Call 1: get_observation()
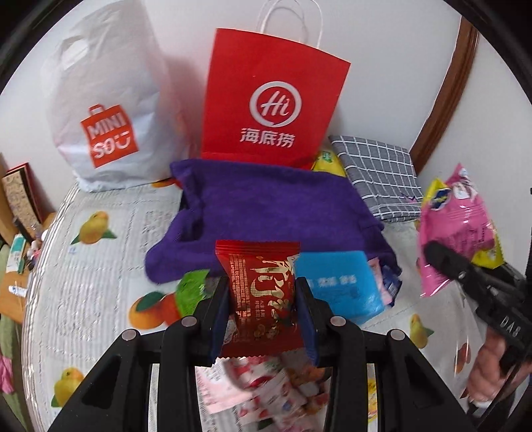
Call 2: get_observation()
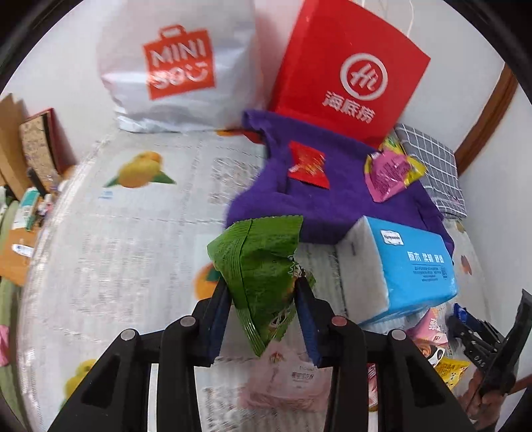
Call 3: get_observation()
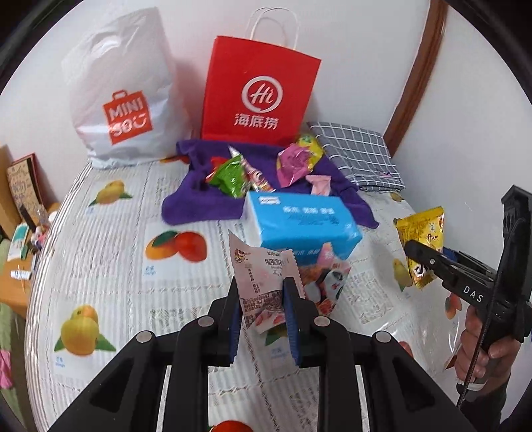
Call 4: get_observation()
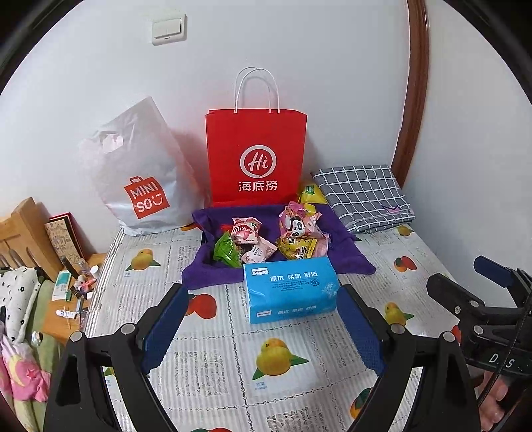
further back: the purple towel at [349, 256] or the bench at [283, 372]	the purple towel
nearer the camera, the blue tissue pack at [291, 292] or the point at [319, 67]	the blue tissue pack at [291, 292]
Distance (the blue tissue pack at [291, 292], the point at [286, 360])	0.108 m
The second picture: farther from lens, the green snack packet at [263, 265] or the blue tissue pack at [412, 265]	the blue tissue pack
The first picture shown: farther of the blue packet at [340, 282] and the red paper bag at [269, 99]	the red paper bag
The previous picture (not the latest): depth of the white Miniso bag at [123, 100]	0.242 m
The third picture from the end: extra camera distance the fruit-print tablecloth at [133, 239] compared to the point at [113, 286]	0.028 m
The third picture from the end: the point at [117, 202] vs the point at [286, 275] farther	the point at [117, 202]
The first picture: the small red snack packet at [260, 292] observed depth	0.104 m
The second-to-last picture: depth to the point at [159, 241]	0.249 m
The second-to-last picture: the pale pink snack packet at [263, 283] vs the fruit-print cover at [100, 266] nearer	the pale pink snack packet
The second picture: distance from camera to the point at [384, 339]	0.066 m
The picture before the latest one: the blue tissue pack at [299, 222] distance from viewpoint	0.247 m
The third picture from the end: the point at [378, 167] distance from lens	0.279 m
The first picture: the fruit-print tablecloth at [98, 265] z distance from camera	0.206 m
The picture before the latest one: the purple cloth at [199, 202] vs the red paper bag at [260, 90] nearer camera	the purple cloth
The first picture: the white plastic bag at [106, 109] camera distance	0.186 m
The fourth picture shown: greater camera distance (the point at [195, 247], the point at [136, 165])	the point at [195, 247]
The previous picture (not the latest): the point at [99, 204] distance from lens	0.263 m
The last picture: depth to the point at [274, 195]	0.524 m
